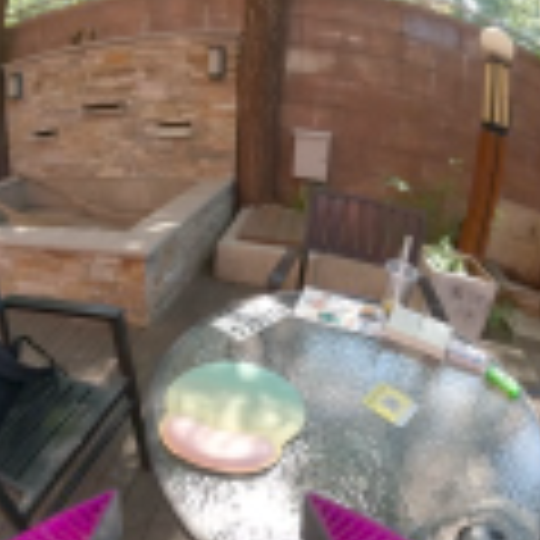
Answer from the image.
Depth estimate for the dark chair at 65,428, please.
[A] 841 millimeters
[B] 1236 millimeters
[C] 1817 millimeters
[A] 841 millimeters
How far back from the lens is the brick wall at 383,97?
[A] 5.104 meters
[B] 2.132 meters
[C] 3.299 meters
[C] 3.299 meters
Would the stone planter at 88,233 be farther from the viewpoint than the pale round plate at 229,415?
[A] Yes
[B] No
[A] Yes
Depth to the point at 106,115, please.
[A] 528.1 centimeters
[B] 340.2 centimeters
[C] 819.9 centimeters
[B] 340.2 centimeters
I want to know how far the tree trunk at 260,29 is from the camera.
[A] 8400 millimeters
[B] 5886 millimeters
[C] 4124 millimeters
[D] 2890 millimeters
[D] 2890 millimeters
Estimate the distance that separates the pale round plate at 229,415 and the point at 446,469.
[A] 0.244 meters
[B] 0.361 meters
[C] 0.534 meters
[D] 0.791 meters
[B] 0.361 meters
